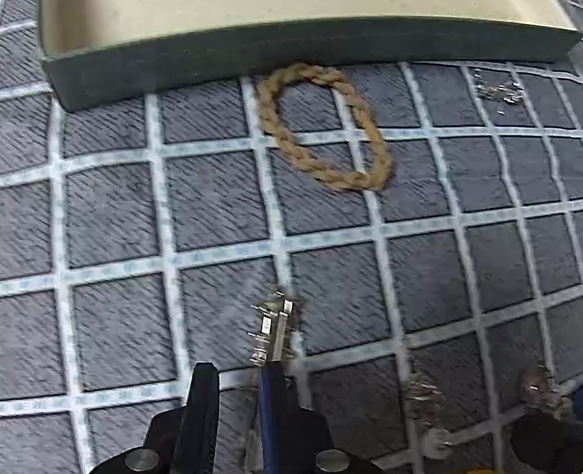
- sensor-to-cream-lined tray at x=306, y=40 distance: 16.3cm.
